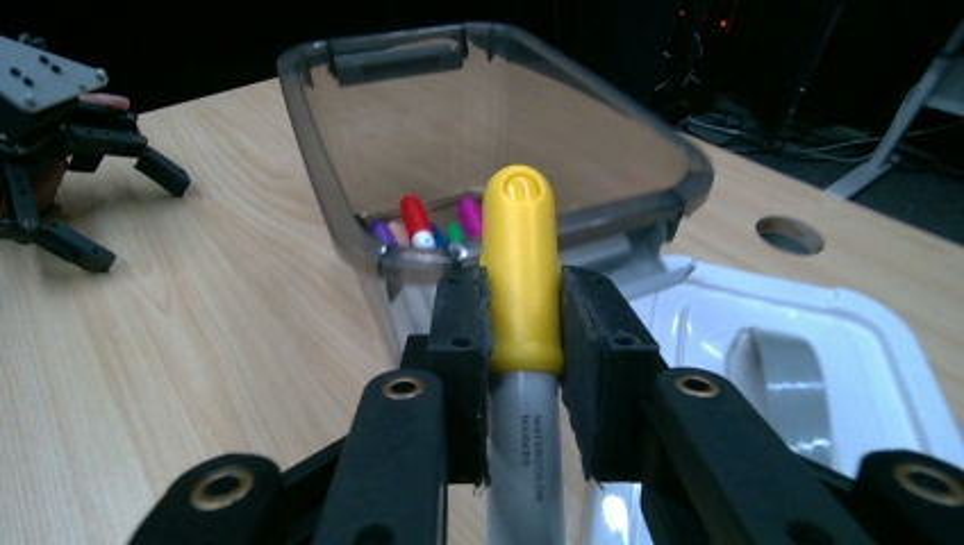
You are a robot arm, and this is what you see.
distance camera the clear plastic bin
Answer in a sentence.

It's about 373 mm away.

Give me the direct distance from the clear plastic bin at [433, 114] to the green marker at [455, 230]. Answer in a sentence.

My estimate is 96 mm.

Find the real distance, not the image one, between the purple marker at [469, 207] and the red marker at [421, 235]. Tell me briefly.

Just about 43 mm.

